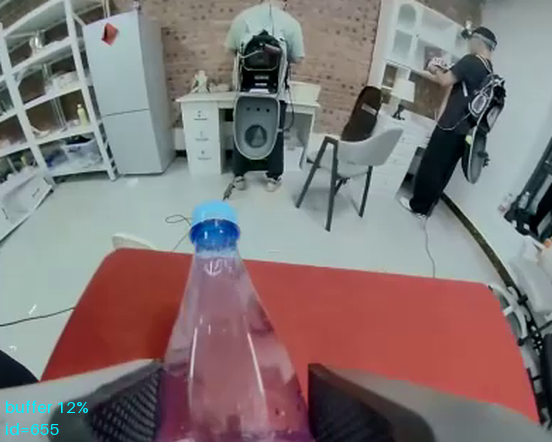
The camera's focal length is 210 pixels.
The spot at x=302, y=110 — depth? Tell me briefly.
Somewhere near 5.9 feet.
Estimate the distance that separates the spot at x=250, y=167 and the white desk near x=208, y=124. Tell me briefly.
About 1.8 feet apart.
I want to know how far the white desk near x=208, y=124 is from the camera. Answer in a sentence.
It's about 6.0 feet away.
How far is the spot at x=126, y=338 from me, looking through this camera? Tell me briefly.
About 0.6 feet from the camera.
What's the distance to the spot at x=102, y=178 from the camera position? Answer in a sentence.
It's 6.3 feet away.
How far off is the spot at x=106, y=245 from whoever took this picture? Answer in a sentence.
It's 4.0 feet away.
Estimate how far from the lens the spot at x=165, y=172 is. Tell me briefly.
Roughly 6.8 feet.
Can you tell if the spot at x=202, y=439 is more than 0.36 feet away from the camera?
no
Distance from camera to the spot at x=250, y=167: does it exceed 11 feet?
no
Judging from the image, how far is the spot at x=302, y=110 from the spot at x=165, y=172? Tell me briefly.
Best guess: 4.8 feet.
